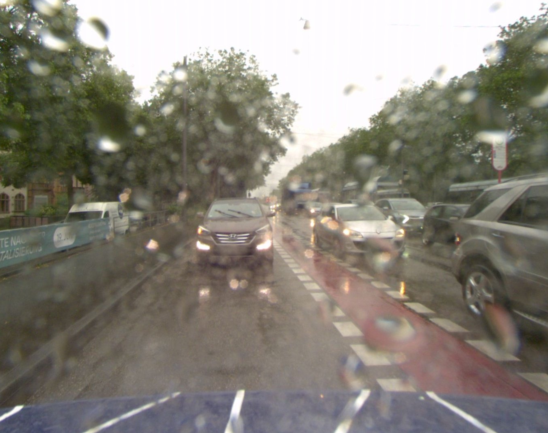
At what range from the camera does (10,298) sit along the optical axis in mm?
5811

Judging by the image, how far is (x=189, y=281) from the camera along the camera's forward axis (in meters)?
7.77

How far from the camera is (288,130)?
4339cm

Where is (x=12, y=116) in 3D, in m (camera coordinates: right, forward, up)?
(-9.19, 12.04, 3.49)

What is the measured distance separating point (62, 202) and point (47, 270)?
44.0 meters

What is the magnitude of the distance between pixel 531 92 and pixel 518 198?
4283 cm

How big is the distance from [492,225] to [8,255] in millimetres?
8243

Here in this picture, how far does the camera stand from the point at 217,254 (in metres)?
8.28

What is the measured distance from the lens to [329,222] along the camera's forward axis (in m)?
10.9

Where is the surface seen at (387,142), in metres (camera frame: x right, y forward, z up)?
(18.68, 64.28, 12.54)

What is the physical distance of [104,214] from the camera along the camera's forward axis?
17923 mm

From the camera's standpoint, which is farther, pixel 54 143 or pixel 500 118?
pixel 500 118

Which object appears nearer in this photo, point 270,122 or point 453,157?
point 270,122

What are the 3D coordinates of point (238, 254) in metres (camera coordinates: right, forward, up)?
(-0.86, 8.29, -0.84)

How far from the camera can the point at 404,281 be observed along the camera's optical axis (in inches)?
310

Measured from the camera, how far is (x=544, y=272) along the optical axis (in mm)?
3729

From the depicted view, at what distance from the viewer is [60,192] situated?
174ft

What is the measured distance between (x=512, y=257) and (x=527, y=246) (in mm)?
190

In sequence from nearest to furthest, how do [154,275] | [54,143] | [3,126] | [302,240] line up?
[154,275] → [3,126] → [302,240] → [54,143]

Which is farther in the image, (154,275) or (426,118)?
(426,118)

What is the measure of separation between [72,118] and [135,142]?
10.2 meters

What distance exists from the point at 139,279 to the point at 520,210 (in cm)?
647

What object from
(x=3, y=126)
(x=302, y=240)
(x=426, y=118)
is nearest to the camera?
(x=3, y=126)
